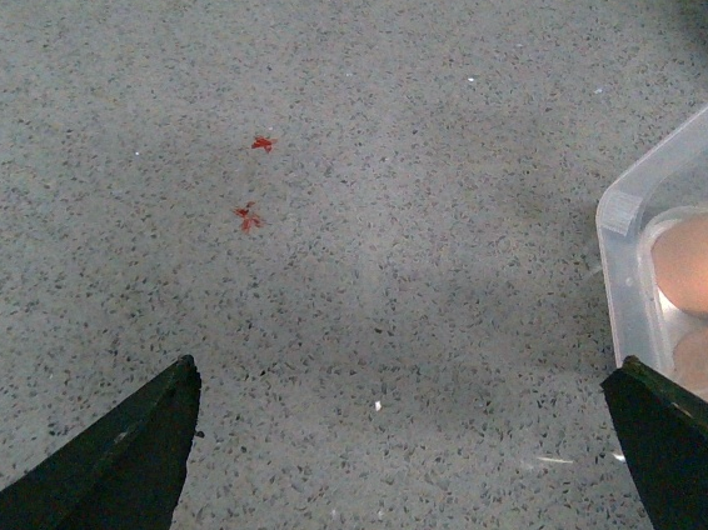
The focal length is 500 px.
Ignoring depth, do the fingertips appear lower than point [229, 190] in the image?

yes

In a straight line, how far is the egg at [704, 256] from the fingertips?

0.147 meters

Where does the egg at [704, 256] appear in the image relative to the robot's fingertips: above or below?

above

